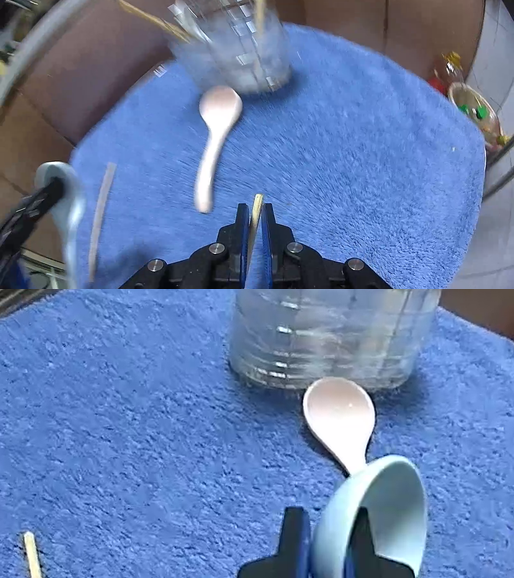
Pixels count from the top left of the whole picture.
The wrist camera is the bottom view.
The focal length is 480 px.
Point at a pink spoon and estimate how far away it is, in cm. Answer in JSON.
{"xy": [340, 412], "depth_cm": 32.1}
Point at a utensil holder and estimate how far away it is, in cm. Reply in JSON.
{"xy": [334, 314], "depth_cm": 30.9}
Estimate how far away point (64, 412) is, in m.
0.284
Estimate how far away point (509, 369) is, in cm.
45.7
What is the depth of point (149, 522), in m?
0.241
